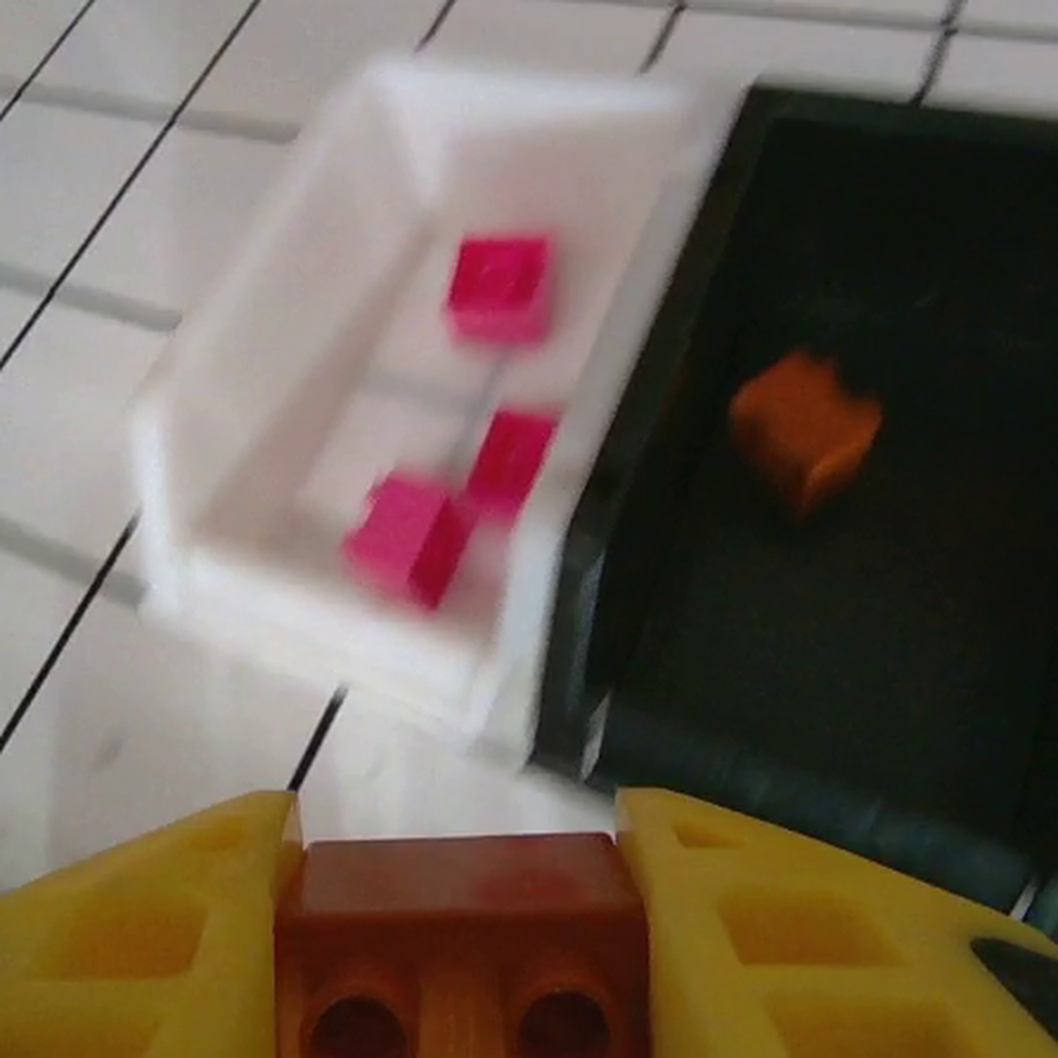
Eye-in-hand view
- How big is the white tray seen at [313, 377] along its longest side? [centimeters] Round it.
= 18
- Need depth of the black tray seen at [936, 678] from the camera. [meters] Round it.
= 0.24
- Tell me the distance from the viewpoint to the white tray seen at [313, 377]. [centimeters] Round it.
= 30
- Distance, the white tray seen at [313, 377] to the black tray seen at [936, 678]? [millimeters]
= 200
